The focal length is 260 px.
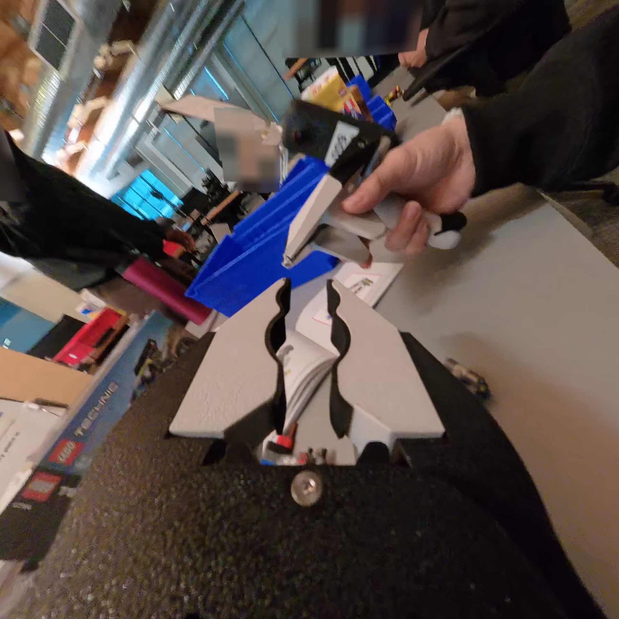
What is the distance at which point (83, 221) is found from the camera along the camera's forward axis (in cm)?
63.7

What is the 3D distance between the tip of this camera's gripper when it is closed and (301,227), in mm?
47

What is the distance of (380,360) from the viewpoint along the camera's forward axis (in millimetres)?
84

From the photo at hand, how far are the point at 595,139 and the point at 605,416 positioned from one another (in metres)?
0.191

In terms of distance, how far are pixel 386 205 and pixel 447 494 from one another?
0.217m

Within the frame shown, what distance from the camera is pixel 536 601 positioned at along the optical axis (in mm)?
38

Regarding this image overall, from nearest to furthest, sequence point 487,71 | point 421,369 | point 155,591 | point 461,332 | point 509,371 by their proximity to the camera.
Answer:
point 155,591 < point 421,369 < point 509,371 < point 461,332 < point 487,71

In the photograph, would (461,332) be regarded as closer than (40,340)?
Yes

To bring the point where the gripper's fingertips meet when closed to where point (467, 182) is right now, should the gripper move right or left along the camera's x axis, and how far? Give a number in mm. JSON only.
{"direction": "right", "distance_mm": 131}

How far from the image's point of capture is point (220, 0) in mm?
4262

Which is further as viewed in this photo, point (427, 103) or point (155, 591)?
point (427, 103)

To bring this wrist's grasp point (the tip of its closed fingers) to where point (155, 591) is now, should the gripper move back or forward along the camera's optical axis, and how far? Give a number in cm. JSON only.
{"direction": "back", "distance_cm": 11.4}

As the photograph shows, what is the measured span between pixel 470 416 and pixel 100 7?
4.303m

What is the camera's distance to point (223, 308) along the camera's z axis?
516mm

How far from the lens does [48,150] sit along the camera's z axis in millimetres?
3588

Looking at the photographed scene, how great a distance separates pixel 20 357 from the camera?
0.368 metres

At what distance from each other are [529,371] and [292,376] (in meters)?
0.194

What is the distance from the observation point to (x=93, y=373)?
136.8 centimetres

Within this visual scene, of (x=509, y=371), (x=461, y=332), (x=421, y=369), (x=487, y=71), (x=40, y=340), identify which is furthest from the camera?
(x=40, y=340)

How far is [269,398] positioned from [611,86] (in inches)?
11.52

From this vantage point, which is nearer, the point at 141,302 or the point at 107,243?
the point at 107,243

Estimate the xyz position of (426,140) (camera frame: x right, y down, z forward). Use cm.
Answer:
(9.0, -13.1, 20.0)

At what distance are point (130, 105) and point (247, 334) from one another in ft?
22.800

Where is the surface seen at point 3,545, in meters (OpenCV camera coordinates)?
(-0.265, 0.204, 0.225)

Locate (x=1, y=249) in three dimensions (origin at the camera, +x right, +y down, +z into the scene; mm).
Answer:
(-722, -140, 609)

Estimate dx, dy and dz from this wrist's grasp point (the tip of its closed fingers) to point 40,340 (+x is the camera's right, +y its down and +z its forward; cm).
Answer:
(-215.5, 26.6, 192.5)

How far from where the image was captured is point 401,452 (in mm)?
61
